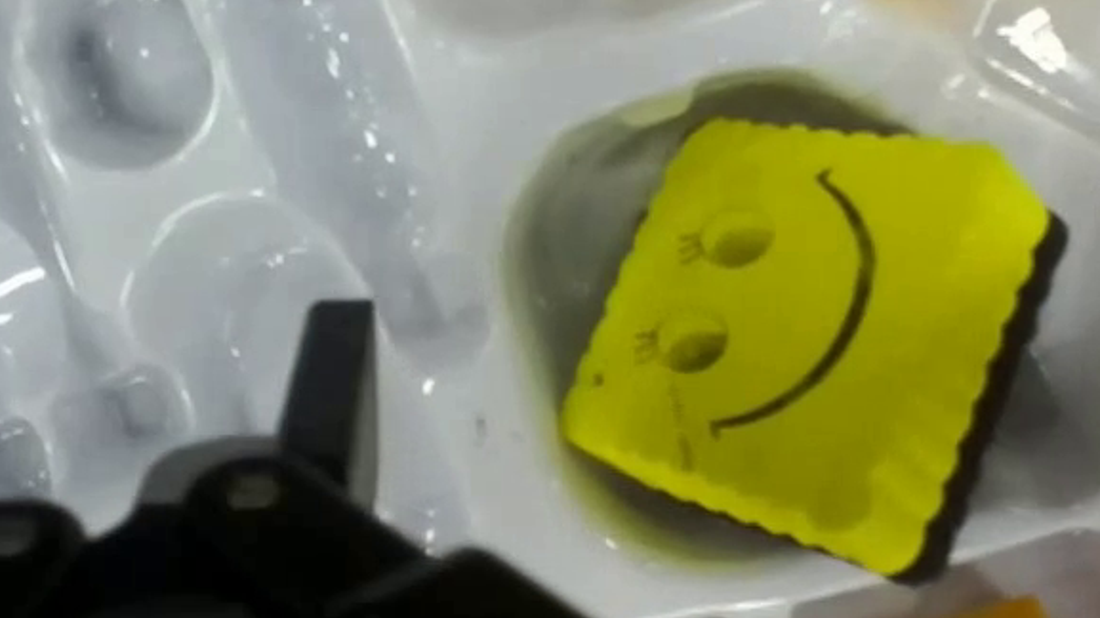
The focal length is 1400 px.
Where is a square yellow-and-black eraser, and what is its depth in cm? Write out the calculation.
Pixel: (816, 348)
Edges: (738, 522), (887, 134)
Apparent size = √((887 - 738)² + (522 - 134)²) = 416 px
True size ≈ 5.2 cm
Depth = focal length · true size / apparent size = 1400 · 5.2 / 416 = 17.5 cm
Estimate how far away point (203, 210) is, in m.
0.187
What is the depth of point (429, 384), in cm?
18.4
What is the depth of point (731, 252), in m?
0.180
